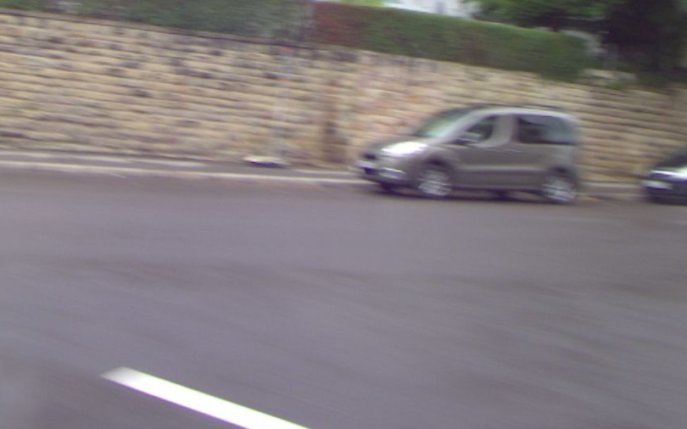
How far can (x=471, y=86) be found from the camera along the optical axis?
21.9m

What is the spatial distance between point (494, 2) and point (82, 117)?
46.1ft

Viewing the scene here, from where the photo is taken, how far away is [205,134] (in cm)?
1885

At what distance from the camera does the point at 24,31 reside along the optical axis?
16.9 m

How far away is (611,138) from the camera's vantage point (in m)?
23.8

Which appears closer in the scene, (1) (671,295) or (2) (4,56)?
(1) (671,295)

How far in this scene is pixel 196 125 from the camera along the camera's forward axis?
18707 mm

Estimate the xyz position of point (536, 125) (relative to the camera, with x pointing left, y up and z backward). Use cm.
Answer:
(-357, 167, -1691)

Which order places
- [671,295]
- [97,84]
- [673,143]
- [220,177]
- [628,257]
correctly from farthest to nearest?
[673,143] → [97,84] → [220,177] → [628,257] → [671,295]

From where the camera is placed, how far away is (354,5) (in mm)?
22295

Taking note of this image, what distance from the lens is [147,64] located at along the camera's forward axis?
18.2 m

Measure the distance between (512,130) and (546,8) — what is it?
8.07 meters

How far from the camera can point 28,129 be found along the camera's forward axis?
17064mm

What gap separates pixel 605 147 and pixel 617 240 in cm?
1157

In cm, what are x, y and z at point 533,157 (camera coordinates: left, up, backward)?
(-347, 108, -1677)

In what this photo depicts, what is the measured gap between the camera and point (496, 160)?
16.4 m

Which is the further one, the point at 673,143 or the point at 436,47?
the point at 673,143

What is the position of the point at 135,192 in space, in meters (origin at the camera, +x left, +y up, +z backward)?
(3.21, 0.31, -12.66)

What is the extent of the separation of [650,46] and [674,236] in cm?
1357

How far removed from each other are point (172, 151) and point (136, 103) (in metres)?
1.33

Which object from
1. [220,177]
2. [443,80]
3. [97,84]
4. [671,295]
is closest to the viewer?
[671,295]

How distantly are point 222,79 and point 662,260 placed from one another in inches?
412

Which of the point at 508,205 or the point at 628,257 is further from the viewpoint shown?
the point at 508,205
